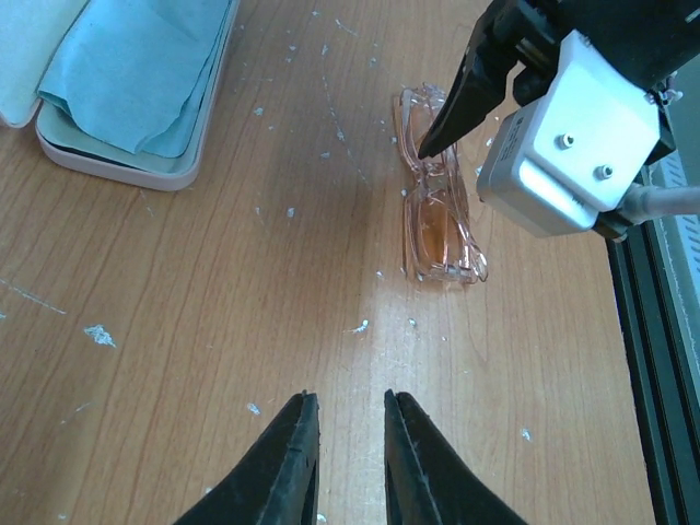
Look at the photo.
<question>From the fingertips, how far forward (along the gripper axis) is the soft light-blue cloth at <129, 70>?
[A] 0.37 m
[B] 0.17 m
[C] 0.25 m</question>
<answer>B</answer>
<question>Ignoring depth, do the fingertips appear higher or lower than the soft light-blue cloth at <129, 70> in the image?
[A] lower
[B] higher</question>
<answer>A</answer>
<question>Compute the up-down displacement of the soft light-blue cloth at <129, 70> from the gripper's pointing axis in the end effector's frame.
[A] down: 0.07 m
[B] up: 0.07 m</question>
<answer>B</answer>
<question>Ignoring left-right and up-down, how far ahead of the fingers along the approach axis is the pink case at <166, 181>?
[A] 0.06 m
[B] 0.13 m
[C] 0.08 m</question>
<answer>B</answer>
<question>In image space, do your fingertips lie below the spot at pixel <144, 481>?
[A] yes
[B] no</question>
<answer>B</answer>
